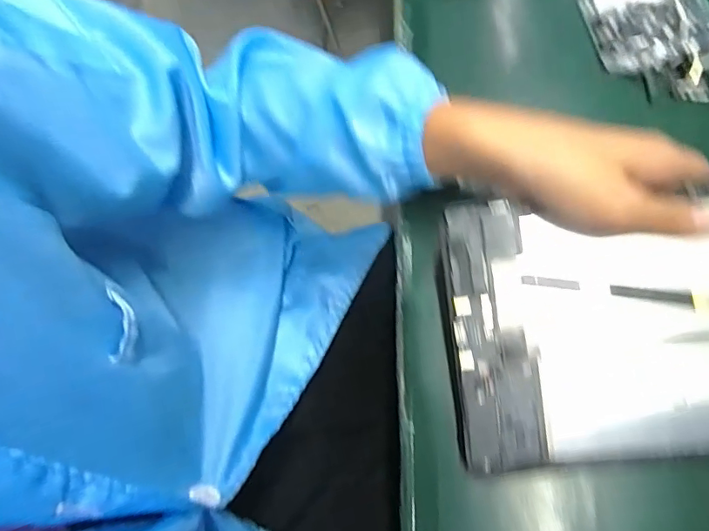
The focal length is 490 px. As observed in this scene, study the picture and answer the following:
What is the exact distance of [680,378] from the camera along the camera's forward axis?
0.240 meters

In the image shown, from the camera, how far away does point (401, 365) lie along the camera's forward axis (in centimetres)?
31.6

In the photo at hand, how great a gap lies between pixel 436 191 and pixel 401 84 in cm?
7.9

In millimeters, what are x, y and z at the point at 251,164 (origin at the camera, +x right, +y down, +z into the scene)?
(-69, -70, 354)

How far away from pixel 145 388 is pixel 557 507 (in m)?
0.241

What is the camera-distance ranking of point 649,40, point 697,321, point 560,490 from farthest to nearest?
point 649,40, point 560,490, point 697,321

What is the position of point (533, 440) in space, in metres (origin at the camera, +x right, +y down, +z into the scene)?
(0.098, 0.095, 0.253)

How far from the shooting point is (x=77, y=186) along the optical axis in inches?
10.54

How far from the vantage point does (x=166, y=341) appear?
326mm

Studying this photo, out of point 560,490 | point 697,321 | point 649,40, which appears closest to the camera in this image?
point 697,321

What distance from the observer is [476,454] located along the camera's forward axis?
25.9 cm

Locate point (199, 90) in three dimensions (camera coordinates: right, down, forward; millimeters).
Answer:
(-90, -106, 313)

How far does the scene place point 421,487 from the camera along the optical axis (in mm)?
300

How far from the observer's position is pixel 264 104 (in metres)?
0.325

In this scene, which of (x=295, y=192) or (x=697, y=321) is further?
(x=295, y=192)

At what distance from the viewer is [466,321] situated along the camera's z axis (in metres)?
0.274

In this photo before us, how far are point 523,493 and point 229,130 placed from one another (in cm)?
29.2

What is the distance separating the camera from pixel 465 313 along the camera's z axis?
27.5 centimetres

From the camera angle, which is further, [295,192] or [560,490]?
[295,192]

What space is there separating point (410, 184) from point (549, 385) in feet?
0.486

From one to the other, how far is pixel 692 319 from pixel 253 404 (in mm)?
316

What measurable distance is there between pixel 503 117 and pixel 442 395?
176mm
